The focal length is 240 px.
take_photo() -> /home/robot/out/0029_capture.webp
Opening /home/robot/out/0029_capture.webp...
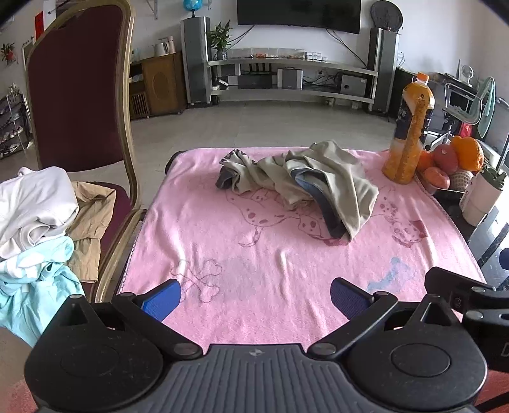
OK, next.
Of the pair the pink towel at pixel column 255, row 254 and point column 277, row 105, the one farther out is point column 277, row 105.
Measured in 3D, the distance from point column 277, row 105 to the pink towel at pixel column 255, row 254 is 2139mm.
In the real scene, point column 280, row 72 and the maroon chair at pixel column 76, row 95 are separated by 1972mm, point to point.
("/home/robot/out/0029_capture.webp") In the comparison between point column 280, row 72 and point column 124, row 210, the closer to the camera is point column 124, row 210.
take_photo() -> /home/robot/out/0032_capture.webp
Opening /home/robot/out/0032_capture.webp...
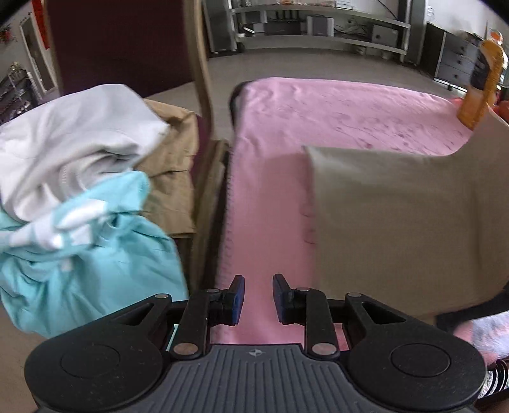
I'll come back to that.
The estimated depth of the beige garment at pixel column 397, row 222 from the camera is 246mm.
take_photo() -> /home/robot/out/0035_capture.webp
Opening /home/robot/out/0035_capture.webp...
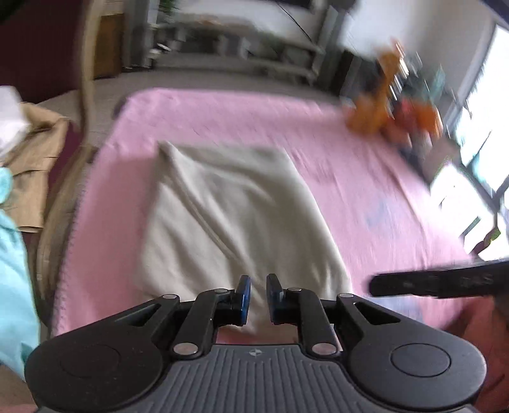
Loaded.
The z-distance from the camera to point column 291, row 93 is 1867mm.
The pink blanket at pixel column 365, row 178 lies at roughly 416mm from the camera.
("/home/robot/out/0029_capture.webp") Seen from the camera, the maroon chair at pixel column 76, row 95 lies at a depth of 365mm.
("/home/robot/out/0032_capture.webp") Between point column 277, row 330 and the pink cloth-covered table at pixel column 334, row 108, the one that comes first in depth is point column 277, row 330.
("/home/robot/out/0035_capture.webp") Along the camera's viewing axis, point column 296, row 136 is 459mm out.
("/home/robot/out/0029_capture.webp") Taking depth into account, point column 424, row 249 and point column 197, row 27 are 2359mm apart.
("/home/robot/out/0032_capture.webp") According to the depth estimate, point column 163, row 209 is 225mm from the camera.
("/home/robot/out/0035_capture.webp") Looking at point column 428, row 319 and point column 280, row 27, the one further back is point column 280, row 27.
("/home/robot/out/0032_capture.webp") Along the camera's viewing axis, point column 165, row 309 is 82mm out.
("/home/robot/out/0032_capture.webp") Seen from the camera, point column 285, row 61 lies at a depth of 1600mm.
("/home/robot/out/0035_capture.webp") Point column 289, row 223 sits 239mm from the camera.
